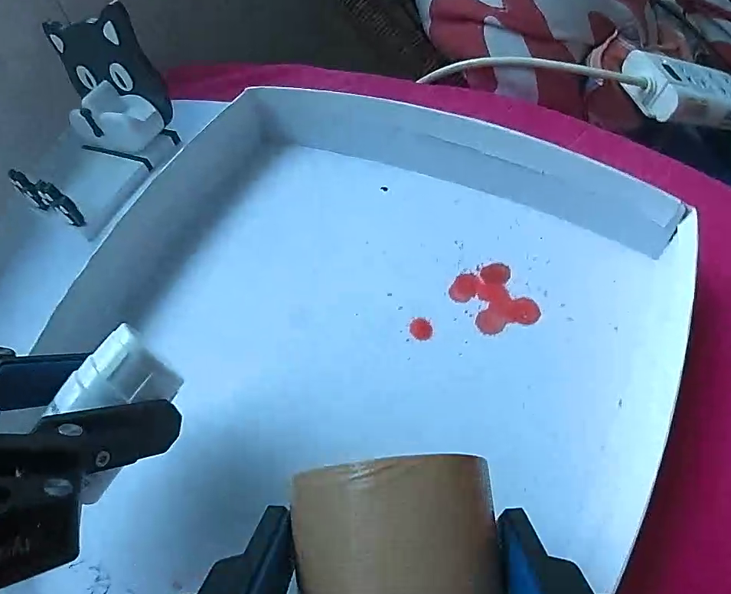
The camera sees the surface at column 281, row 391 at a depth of 19.5 centimetres.
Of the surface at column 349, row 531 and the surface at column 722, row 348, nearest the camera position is the surface at column 349, row 531.
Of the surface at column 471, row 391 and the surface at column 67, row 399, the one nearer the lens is the surface at column 67, row 399.
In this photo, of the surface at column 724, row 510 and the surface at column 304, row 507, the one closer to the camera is the surface at column 304, row 507.
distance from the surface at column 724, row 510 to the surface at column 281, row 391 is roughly 19.8 centimetres
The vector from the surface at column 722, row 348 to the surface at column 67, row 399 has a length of 26.9 centimetres.
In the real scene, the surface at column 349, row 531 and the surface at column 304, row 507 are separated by 1.4 centimetres, point to point.
